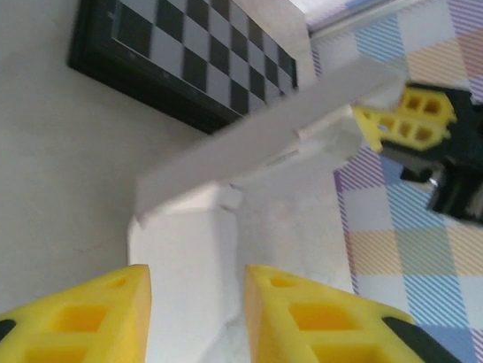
The black-and-white chessboard at pixel (x=161, y=35) — how much sideways and how much up or down to line up?

3.2 cm to the left / 2.6 cm up

